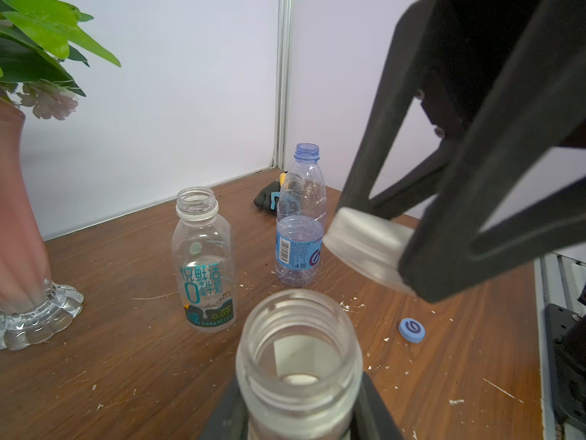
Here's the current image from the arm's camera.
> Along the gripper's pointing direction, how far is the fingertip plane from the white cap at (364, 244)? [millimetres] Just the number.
5
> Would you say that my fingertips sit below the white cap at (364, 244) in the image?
yes
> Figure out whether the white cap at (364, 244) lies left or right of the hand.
right
